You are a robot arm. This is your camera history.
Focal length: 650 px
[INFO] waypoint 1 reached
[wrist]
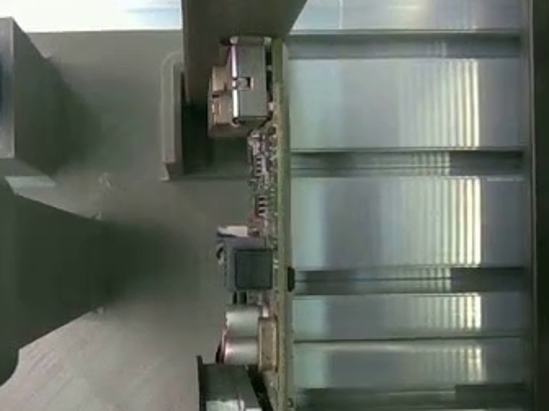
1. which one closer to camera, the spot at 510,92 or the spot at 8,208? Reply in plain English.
Comparing the spot at 510,92 and the spot at 8,208, the smaller distance from the camera belongs to the spot at 8,208.
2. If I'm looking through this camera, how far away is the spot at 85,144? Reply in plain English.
In this image, the depth of the spot at 85,144 is roughly 0.208 m.
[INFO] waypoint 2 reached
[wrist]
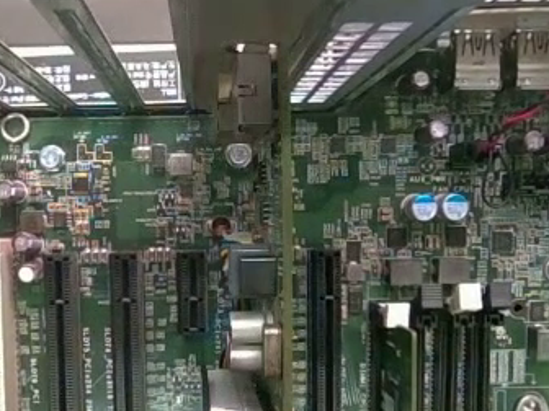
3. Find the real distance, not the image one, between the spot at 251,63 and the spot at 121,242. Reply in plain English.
Taking depth into account, the spot at 251,63 and the spot at 121,242 are 0.085 m apart.
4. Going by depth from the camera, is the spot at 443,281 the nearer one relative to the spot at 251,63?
No.
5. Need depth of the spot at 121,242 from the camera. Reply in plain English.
From where the picture was taken, the spot at 121,242 is about 0.199 m away.
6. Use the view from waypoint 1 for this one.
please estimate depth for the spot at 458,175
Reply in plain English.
From where the picture was taken, the spot at 458,175 is about 0.227 m away.
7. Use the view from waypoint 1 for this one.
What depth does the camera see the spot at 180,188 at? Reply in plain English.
From where the picture was taken, the spot at 180,188 is about 0.211 m away.
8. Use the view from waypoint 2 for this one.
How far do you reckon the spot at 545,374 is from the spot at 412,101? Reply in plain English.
A straight line from the spot at 545,374 to the spot at 412,101 would be 0.097 m long.
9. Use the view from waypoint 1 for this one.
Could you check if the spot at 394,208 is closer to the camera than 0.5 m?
Yes.
